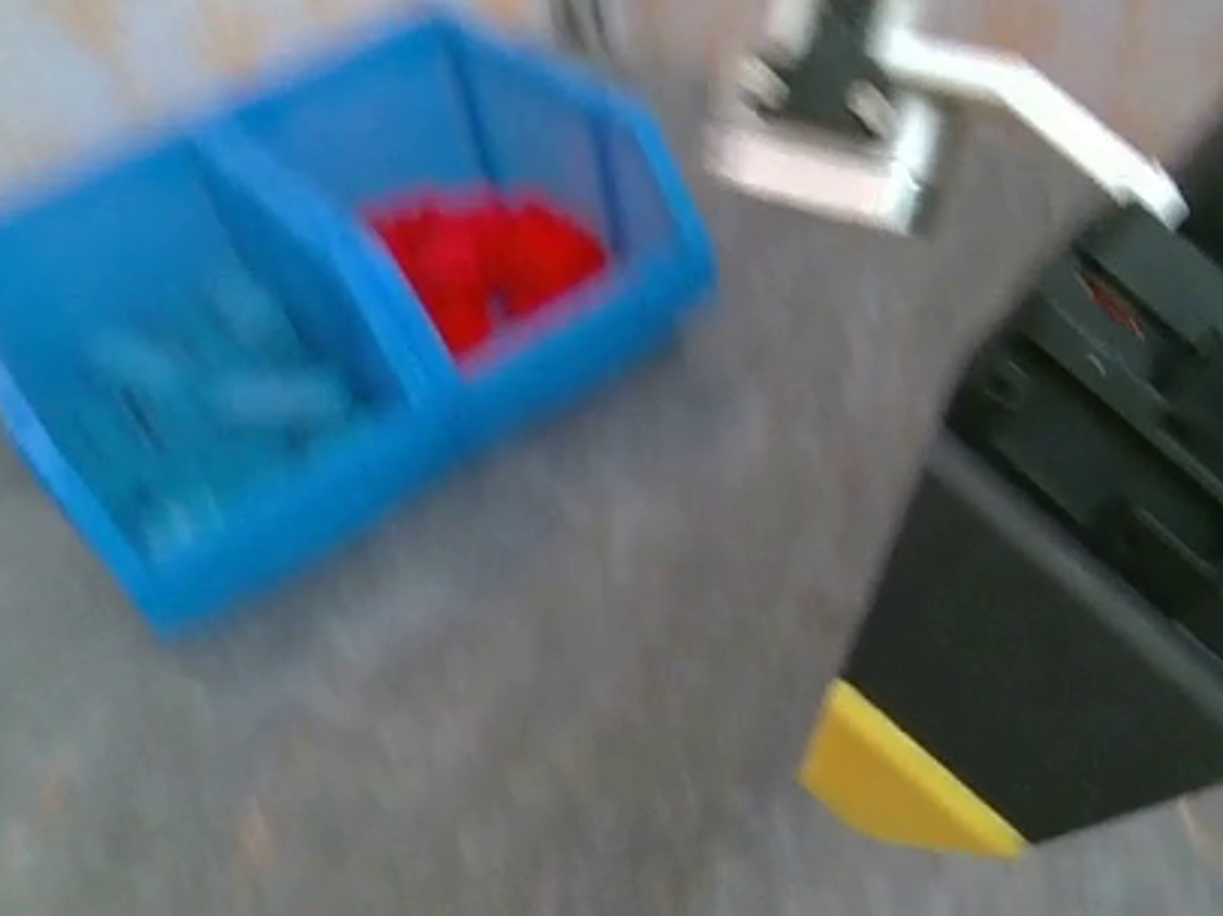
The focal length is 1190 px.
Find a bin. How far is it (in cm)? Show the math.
Location: (628, 299)
Edges: (25, 458), (631, 97)
Size in pixels = √((631 − 25)² + (458 − 97)²) = 705 px
Real size ≈ 30.9 cm
Distance = focal length × real size / size in pixels = 1190 × 30.9 / 705 = 52.2 cm
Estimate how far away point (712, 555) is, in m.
0.513
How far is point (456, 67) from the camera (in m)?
0.666
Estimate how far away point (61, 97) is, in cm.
63.3
